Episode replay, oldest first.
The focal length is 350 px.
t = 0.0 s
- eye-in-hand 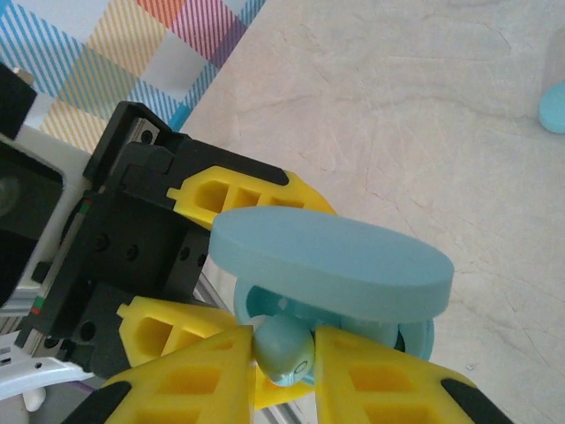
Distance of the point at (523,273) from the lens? 29.0 centimetres.
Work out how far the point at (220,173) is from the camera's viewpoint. 11.5 centimetres.
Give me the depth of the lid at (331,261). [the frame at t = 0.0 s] 6.9 centimetres.
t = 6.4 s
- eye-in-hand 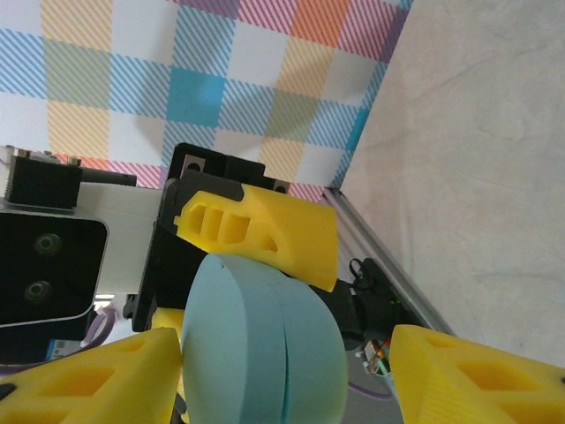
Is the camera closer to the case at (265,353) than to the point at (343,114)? Yes.
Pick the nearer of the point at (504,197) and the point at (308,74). The point at (504,197).
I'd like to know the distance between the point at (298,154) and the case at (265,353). 63.3 centimetres.
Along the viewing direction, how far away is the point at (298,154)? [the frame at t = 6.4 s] 68.4 centimetres.
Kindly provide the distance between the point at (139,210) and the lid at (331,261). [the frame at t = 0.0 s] 8.6 centimetres.
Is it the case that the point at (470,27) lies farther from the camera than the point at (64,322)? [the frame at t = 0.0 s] Yes.
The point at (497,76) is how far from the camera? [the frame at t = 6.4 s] 38.4 centimetres.
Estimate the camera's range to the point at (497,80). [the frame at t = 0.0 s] 33.2 centimetres.
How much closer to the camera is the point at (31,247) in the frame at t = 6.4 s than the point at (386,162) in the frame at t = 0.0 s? 25.5 centimetres.
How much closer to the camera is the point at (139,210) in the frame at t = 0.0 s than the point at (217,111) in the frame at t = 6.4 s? 47.1 centimetres.
